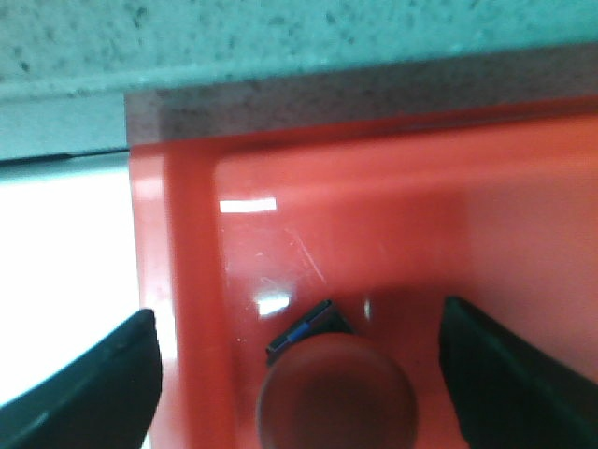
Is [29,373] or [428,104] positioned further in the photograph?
[29,373]

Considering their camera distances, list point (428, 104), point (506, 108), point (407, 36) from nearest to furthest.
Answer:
point (407, 36)
point (428, 104)
point (506, 108)

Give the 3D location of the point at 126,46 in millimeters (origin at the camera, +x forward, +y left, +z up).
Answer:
(98, 36, 35)

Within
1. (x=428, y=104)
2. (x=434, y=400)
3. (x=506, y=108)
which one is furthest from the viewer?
(x=434, y=400)

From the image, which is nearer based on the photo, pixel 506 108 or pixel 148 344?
pixel 148 344

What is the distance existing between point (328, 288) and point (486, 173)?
8.0cm

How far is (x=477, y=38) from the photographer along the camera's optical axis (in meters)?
0.10

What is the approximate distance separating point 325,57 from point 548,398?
7.4 cm

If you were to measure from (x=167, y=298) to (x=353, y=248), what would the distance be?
7.6 centimetres

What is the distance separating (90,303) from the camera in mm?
188

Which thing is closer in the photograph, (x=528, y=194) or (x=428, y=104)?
(x=428, y=104)

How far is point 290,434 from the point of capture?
0.355ft

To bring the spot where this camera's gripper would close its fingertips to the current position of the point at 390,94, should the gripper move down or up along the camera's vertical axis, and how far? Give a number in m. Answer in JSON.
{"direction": "up", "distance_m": 0.062}

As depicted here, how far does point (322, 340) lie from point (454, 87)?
7.2cm

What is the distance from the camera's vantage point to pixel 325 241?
0.619 ft

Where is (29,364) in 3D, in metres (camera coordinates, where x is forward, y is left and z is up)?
(0.186, 0.107, -0.060)

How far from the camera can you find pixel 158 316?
0.517 feet

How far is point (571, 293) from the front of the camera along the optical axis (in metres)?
0.19

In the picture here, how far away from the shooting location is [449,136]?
0.19 m

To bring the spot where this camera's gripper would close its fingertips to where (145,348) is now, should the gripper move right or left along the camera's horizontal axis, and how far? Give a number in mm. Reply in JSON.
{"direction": "left", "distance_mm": 36}

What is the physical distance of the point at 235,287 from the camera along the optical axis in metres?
0.19

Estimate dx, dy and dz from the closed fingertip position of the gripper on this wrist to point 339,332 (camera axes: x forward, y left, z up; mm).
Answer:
(65, -14, -15)

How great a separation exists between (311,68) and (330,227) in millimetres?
99

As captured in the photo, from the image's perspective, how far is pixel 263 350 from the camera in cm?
18.4

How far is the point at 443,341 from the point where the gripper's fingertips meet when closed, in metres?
0.03

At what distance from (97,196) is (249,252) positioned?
0.07 metres

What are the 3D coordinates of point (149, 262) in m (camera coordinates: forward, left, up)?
(0.160, 0.051, -0.017)
